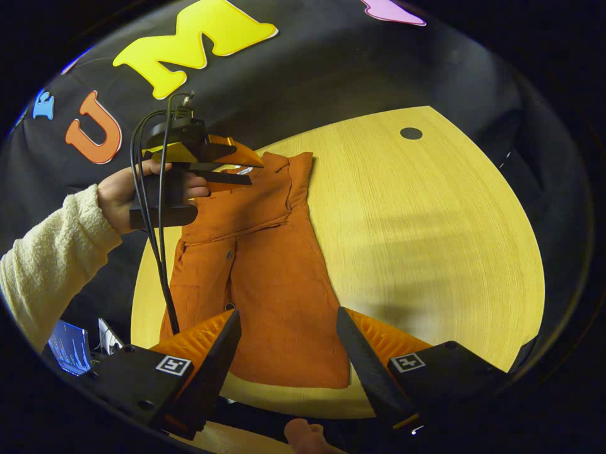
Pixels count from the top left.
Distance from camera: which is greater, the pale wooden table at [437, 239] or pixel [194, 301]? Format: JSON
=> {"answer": "pixel [194, 301]"}
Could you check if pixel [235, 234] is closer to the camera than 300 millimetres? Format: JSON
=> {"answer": false}
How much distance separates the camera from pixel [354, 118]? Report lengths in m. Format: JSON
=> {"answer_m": 0.507}
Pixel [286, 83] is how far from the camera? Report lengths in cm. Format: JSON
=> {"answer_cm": 37.0}
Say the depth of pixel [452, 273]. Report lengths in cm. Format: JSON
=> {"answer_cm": 23.5}
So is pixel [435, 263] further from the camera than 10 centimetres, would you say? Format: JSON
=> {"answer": true}
